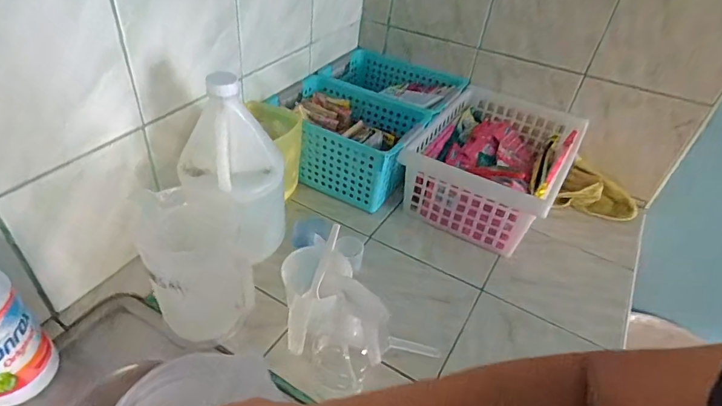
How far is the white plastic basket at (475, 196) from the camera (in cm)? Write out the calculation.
Opposite edges: (412, 137), (554, 202)
Actual span ≈ 29.1 cm
Span in pixels = sqrt((554 - 412)^2 + (202 - 137)^2) = 156 px
Focal length ≈ 440 px
Distance from the camera = focal length * actual span / span in pixels = 440 * 29.1 / 156 = 82.1 cm
